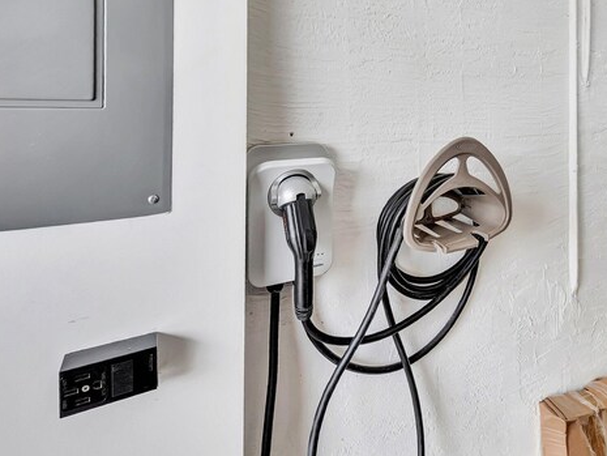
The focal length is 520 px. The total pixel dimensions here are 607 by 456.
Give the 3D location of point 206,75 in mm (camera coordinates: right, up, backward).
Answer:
(-100, 159, -540)

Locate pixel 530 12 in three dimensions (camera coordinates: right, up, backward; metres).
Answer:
(0.40, 0.38, -0.89)

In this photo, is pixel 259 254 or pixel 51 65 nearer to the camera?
pixel 51 65

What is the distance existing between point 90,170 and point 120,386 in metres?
0.21

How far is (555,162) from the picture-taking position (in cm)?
94

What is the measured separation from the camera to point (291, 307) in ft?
2.30

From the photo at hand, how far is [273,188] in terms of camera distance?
0.64 meters

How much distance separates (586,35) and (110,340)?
3.25 ft

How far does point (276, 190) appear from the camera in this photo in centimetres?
64

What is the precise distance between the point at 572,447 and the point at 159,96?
938mm

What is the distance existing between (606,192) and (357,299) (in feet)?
2.14

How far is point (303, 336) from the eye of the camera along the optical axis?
2.34ft

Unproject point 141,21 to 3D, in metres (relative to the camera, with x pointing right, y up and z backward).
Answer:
(-0.15, 0.20, -0.50)

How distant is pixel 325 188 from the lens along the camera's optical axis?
2.23ft

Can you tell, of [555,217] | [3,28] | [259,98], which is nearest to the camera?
[3,28]

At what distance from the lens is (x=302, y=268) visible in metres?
0.62

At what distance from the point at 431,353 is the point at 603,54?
708 mm

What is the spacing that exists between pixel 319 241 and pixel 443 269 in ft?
0.81

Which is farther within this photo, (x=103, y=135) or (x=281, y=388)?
(x=281, y=388)

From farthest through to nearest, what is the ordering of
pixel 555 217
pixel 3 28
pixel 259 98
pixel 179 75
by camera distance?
1. pixel 555 217
2. pixel 259 98
3. pixel 179 75
4. pixel 3 28

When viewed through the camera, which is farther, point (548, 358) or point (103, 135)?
point (548, 358)

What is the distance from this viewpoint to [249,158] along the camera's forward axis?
0.63m

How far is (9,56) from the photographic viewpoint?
0.44m
